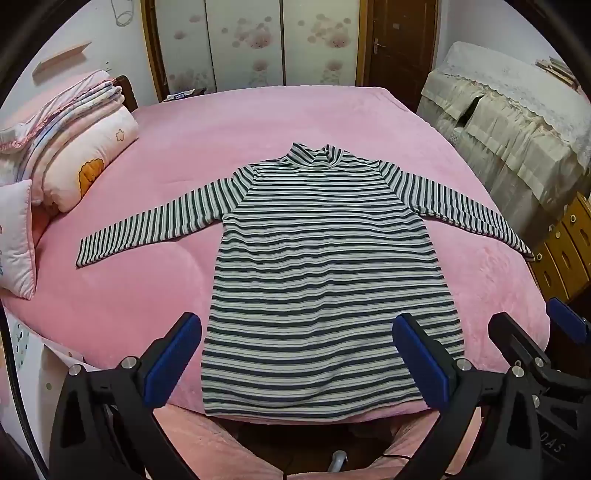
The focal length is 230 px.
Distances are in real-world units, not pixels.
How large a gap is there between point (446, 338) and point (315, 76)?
90.41 inches

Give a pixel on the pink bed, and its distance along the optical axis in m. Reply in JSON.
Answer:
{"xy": [259, 122], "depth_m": 0.819}

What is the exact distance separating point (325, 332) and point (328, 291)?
0.067 metres

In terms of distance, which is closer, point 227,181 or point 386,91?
point 227,181

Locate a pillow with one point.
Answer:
[17, 236]

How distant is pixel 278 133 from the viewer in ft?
2.392

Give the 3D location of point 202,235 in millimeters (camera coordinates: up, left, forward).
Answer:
(28, 188, 438)

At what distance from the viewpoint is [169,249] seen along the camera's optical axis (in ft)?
1.372

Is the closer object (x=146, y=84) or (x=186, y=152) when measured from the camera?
(x=186, y=152)

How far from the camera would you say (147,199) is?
0.533m

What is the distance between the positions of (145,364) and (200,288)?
32.1 centimetres

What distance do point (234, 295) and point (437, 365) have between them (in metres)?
0.329

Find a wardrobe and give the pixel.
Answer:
(251, 44)

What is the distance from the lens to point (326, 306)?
1.102 ft

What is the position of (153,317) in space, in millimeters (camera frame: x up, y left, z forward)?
(-119, 248, 328)

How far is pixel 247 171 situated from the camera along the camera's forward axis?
54.8cm

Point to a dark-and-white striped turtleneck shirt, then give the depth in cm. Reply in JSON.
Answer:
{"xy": [318, 266], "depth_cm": 37.9}

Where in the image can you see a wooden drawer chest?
(569, 251)

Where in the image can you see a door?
(399, 44)

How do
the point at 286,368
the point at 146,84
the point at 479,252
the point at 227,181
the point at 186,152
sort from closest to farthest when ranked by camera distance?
the point at 286,368, the point at 479,252, the point at 227,181, the point at 186,152, the point at 146,84

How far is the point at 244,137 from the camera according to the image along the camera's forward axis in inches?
28.47

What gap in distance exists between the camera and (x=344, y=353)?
0.289 m

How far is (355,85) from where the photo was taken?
68.67 inches
